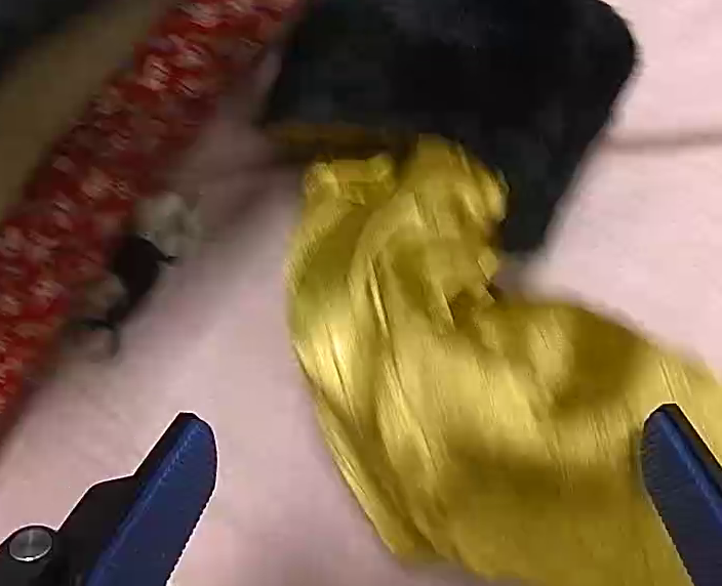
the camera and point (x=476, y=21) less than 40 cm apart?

Yes

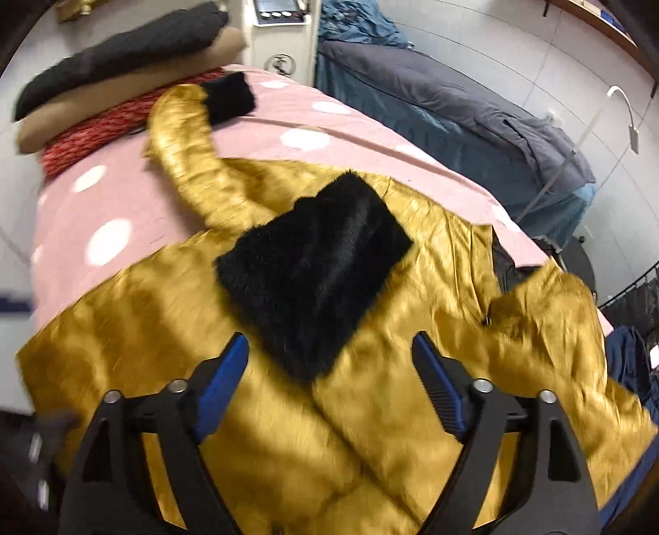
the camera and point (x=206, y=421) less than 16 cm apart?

Yes

